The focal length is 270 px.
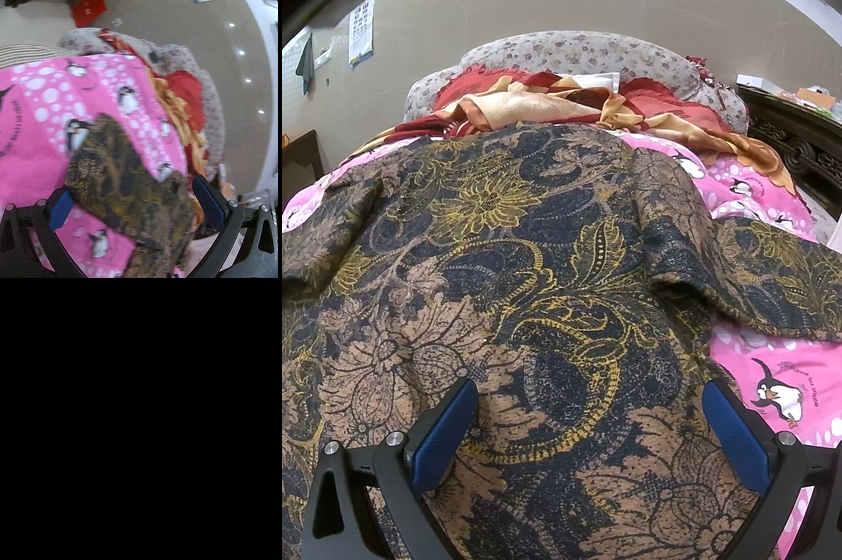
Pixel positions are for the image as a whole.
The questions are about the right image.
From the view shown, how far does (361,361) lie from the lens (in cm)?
12.1

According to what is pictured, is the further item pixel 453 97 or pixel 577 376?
pixel 453 97

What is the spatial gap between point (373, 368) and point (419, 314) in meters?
0.044

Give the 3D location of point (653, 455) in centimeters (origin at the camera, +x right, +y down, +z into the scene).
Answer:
(3.7, 7.2, 8.8)

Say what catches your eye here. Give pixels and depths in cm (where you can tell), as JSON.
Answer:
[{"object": "pink penguin bedspread", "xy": [812, 387]}, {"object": "short-sleeved shirt", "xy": [515, 275], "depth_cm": 16.3}]

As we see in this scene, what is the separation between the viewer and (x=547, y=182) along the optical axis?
21.7 cm

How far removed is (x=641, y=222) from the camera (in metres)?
0.164

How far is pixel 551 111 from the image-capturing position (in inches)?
13.30

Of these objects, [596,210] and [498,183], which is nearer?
[596,210]

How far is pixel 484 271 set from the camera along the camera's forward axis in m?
0.166

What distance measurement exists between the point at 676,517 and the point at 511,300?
0.450 ft

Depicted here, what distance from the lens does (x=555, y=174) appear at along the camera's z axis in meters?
0.221

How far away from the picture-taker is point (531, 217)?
19.8 cm

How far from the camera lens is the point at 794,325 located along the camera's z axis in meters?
0.147

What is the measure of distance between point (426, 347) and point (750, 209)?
12.44 inches

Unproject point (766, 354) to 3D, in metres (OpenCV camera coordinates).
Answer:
(0.144, 0.050, 0.142)

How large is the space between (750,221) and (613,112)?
270mm

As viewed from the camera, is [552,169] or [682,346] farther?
[552,169]
